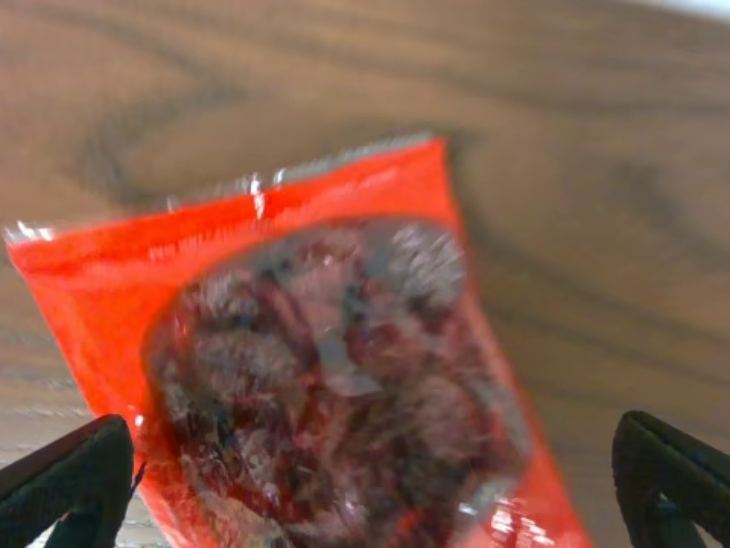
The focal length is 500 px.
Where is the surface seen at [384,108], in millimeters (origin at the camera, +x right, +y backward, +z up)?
(6, -153, 51)

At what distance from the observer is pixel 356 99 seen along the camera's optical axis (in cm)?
15.2

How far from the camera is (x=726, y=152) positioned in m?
0.16

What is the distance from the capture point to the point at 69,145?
140mm

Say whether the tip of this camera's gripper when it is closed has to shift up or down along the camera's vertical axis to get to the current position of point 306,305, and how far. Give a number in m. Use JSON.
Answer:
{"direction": "up", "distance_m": 0.026}

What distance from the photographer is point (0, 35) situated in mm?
143

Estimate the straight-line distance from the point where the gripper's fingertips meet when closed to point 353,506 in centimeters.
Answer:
4.4

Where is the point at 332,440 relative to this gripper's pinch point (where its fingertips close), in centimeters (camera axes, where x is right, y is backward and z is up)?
(-0.8, -3.5, -1.0)

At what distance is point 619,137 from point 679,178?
0.94 inches

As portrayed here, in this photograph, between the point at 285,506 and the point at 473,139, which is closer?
the point at 285,506

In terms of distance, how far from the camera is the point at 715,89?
168 millimetres

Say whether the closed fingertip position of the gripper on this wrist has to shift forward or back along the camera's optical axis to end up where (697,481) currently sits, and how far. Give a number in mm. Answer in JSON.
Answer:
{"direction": "back", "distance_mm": 25}

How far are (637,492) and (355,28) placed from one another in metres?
0.14

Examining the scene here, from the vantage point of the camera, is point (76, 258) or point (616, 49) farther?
point (616, 49)

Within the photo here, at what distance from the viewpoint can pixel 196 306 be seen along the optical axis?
0.13 m

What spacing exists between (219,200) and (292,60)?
0.164ft

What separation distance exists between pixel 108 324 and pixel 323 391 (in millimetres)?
60

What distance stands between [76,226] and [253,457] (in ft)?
0.26

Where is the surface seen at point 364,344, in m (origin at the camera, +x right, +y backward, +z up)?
(0.000, -0.135, -0.019)

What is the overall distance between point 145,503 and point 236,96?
0.12 metres

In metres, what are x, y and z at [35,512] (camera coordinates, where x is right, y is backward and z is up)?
(-0.047, -0.070, -0.034)

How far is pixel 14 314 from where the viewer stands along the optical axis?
0.430 ft

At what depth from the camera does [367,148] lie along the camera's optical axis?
150mm

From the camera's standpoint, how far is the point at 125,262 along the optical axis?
134 mm
